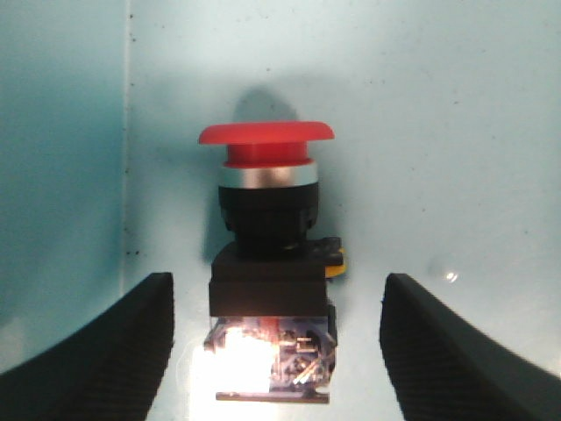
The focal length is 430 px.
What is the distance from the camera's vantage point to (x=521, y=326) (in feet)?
0.506

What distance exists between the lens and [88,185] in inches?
5.53

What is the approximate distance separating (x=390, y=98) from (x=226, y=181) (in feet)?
0.211

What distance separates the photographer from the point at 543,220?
0.151 m

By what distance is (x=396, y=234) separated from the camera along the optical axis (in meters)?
0.152

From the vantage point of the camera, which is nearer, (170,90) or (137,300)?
(137,300)

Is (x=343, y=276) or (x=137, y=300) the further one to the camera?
(x=343, y=276)

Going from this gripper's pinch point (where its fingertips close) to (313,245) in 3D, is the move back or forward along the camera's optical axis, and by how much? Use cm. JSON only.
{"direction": "forward", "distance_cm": 2.8}

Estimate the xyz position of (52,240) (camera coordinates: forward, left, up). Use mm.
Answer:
(126, 67, -11)

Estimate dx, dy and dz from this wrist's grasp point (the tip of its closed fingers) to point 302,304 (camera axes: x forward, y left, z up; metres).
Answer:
(0.009, -0.005, 0.002)

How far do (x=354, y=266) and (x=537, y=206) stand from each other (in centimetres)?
6.6

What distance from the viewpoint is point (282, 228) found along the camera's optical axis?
0.133 m

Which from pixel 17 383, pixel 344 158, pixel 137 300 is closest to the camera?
pixel 17 383

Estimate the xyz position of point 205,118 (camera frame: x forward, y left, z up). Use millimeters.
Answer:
(153, 28, 29)

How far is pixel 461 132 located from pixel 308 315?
0.082 metres

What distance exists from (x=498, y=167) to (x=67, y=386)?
0.463 ft

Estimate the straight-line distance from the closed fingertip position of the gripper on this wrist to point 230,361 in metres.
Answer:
0.026

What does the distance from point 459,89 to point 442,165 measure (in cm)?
2.6

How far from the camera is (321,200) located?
0.152 m

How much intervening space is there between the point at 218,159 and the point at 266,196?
0.034m

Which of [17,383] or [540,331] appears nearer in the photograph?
[17,383]

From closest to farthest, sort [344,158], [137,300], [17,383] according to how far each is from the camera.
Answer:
[17,383], [137,300], [344,158]

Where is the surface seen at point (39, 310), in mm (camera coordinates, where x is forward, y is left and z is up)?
(122, 69, -31)

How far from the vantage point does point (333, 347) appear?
0.132 meters

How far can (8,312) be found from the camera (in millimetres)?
111

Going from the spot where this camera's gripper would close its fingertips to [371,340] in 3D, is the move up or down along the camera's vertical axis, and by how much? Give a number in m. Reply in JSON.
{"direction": "down", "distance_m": 0.019}

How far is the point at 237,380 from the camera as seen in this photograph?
13.0 centimetres
